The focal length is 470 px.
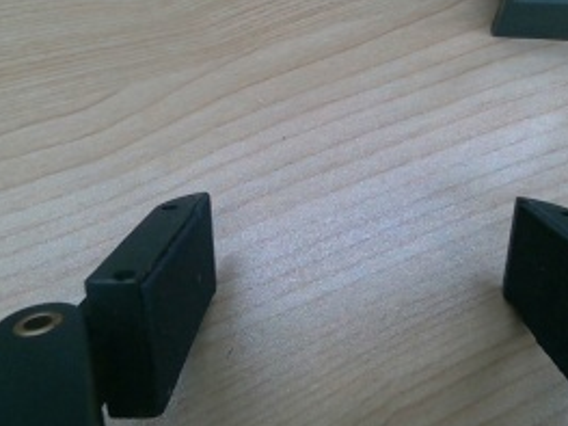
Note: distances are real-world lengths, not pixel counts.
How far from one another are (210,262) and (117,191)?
0.046 metres

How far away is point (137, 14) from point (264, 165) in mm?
73

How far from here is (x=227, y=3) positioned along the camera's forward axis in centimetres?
15.4

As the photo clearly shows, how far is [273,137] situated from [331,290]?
0.046 metres

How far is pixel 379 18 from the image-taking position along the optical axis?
14.8 centimetres

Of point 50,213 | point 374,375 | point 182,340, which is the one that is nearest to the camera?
point 182,340

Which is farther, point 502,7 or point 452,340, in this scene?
point 502,7

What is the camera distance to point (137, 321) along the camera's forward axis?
64 millimetres

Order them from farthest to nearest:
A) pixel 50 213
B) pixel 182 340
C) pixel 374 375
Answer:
pixel 50 213 → pixel 374 375 → pixel 182 340

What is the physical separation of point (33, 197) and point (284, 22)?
3.53 inches

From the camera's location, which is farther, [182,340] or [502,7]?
[502,7]

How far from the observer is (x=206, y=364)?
103mm

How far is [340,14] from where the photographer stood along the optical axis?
150mm

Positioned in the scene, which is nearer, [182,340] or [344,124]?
[182,340]

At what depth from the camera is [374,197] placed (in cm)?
11.9

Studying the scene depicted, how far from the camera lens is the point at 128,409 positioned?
0.223 feet

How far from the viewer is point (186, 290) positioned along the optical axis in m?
0.078

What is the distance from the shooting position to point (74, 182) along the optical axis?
12.5 cm

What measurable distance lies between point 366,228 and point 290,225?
1.9 centimetres

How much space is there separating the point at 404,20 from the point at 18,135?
12.0cm

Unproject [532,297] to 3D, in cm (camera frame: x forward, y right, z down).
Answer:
(8.2, 4.5, 1.5)

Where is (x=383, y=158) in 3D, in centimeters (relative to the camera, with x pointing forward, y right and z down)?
(12.4, 2.7, -1.5)

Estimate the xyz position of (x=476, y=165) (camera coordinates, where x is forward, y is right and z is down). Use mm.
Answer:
(122, 52, -13)
